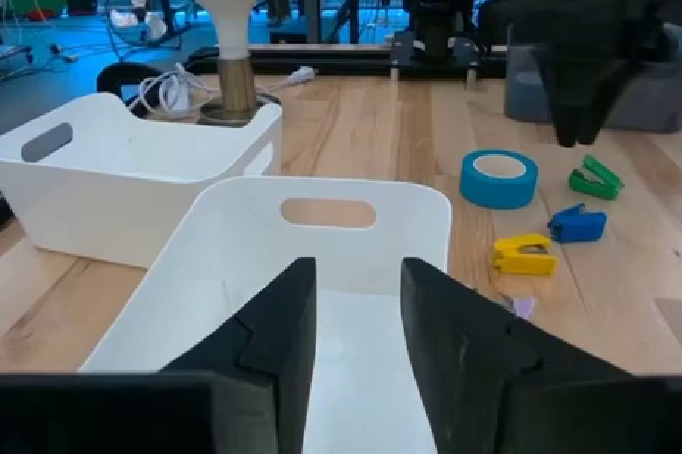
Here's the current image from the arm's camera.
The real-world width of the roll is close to 6 centimeters.
